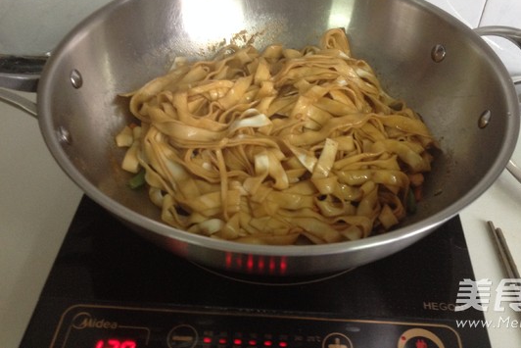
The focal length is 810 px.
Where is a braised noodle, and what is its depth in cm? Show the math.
Location: (278, 146)
Edges: (117, 137), (431, 155)
Span in pixels = √((431 - 117)² + (155 - 137)²) = 315 px
Actual span ≈ 21.6 cm
Distance from the camera = focal length × actual span / span in pixels = 810 × 21.6 / 315 = 55.5 cm
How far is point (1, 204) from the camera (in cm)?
53.5
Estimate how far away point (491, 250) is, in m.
0.529
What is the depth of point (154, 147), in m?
0.539
